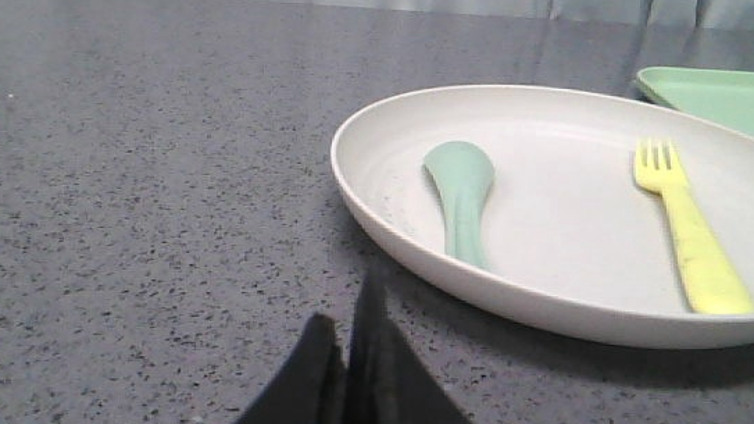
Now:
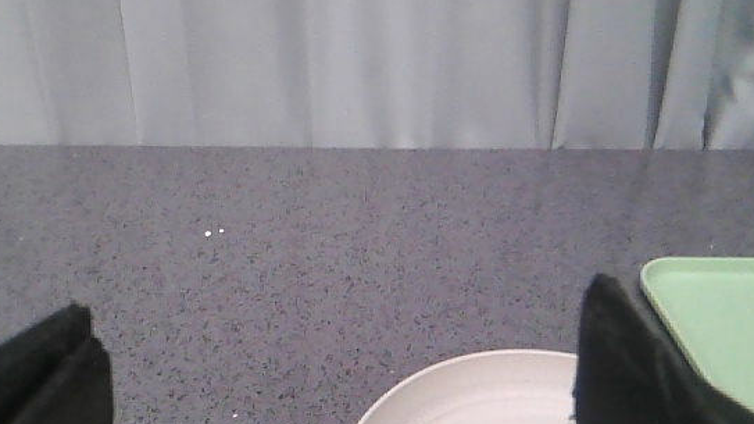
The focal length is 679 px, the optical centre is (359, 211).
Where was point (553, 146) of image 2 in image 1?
[551, 16]
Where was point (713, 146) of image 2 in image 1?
[705, 24]
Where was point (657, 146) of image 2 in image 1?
[651, 21]
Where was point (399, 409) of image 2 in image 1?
[401, 117]
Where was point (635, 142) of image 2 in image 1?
[630, 17]
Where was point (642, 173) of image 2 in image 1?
[637, 35]
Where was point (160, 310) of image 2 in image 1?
[160, 76]
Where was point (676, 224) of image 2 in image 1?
[671, 62]
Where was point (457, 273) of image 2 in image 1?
[457, 75]
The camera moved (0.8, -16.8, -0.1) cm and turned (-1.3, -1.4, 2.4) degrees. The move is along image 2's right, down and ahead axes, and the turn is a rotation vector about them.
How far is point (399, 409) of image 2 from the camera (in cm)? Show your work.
Match in image 1: (401, 117)
Lens distortion: small
With the camera's turn undone = (401, 117) rotated by (1.3, 1.4, -2.4) degrees = (414, 99)
Parallax in y = 99 − 409 = -310 px
Pixels from centre = 99 − 211 = -112 px
Depth = (focal length × move down − pixels from centre × move ahead) ÷ parallax = (679 × (-16.8) − (-112) × (-0.1)) ÷ (-310) = (-11407.2 − 11.2) ÷ (-310) = -11418.4 ÷ (-310) = 36.8 cm
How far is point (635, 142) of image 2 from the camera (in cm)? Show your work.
Match in image 1: (630, 17)
Lens distortion: small
With the camera's turn undone = (630, 17) rotated by (1.3, 1.4, -2.4) degrees = (643, -14)
Parallax in y = -14 − 142 = -156 px
Pixels from centre = -14 − 211 = -225 px
Depth = (focal length × move down − pixels from centre × move ahead) ÷ parallax = (679 × (-16.8) − (-225) × (-0.1)) ÷ (-156) = (-11407.2 − 22.5) ÷ (-156) = -11429.7 ÷ (-156) = 73.3 cm
